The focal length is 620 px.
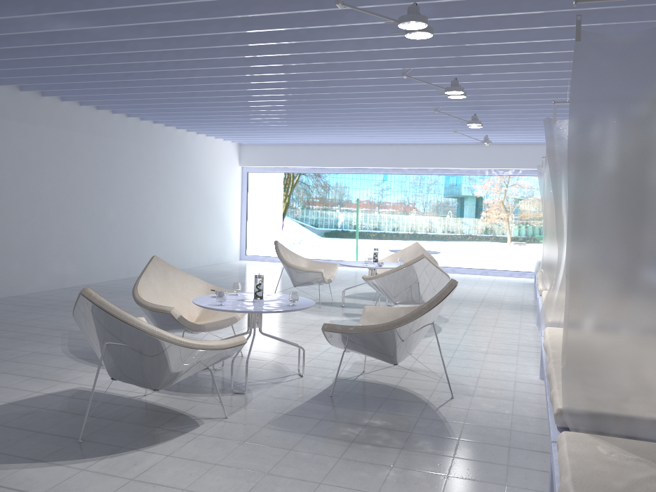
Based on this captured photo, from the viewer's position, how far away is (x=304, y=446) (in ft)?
10.0

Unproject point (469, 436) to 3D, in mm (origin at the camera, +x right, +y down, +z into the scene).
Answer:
(740, 1003, 3279)

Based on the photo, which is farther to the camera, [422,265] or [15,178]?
[15,178]

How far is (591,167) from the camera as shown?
7.60 feet

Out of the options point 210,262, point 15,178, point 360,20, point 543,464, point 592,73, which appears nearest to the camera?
point 592,73

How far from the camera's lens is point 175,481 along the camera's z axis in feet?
8.61

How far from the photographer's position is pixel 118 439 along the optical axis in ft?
10.1

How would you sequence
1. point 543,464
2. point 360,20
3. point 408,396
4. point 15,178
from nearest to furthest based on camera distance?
point 543,464
point 408,396
point 360,20
point 15,178

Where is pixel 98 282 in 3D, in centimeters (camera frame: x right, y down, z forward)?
(-332, 53, 894)

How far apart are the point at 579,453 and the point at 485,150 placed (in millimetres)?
10037

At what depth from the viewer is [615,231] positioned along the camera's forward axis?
2.31m

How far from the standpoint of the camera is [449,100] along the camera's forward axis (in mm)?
7231

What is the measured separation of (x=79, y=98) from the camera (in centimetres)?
797

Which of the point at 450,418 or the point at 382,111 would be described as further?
the point at 382,111

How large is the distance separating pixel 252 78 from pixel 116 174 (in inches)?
145

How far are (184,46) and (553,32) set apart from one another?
9.46ft

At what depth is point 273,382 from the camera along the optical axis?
4.16 meters

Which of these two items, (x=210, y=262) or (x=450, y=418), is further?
(x=210, y=262)

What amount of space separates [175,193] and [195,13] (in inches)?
266

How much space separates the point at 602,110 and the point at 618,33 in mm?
2604

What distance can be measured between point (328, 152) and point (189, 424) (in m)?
9.64

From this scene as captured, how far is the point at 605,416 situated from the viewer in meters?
2.32

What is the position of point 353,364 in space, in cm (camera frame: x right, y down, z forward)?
(19, 90, 471)
